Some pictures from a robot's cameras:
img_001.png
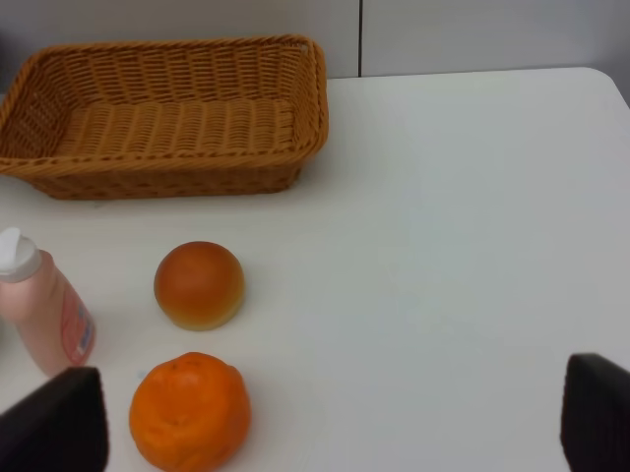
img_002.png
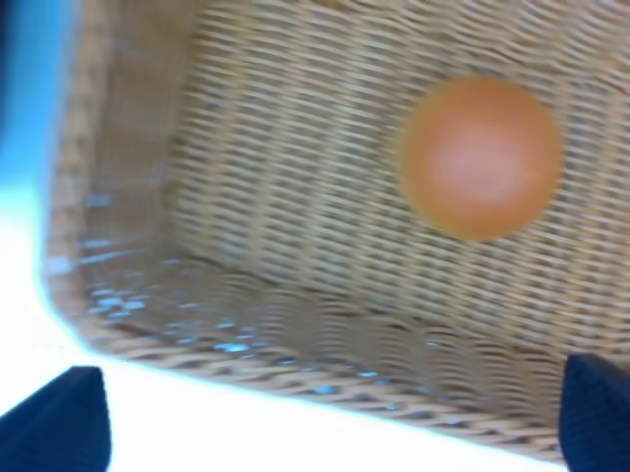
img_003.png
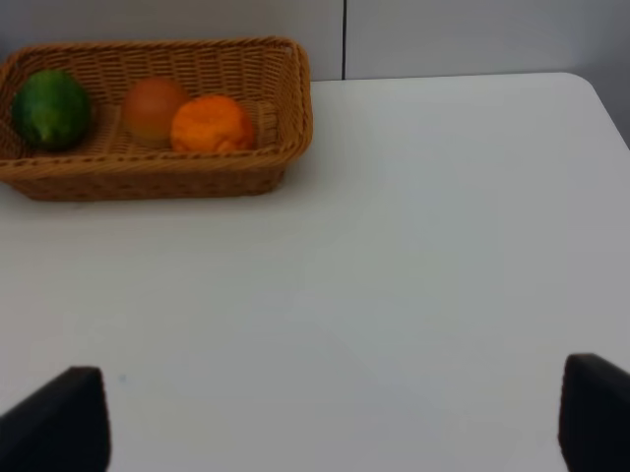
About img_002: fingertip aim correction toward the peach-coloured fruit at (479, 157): right 6.0 cm / up 1.5 cm
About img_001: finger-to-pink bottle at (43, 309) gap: 31.3 cm
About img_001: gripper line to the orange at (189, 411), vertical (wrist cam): down 14.9 cm
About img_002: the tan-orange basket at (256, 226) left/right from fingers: left 3.0 cm
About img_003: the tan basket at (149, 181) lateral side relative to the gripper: left
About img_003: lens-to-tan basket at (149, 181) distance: 50.7 cm
